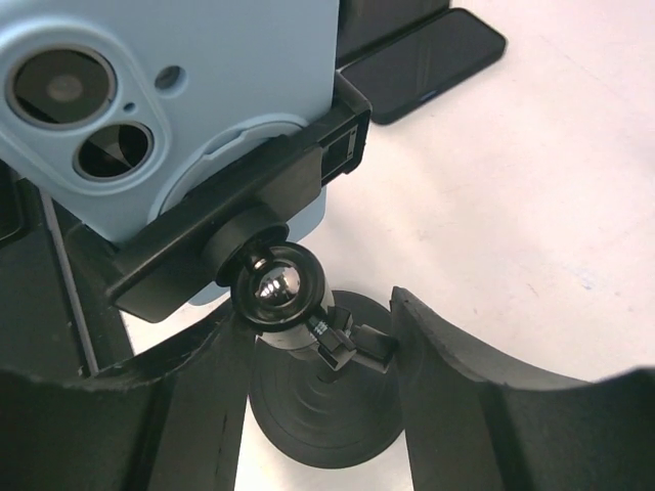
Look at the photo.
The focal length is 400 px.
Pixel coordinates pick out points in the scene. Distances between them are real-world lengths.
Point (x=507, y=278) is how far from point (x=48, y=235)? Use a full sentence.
The actual distance between point (x=48, y=235) and point (x=507, y=278) is close to 37.3 cm.
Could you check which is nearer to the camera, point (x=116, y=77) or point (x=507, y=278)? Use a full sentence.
Looking at point (x=116, y=77) and point (x=507, y=278), the camera sits closer to point (x=116, y=77).
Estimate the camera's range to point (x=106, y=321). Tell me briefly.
Looking through the camera, point (x=106, y=321) is about 30.3 cm away.
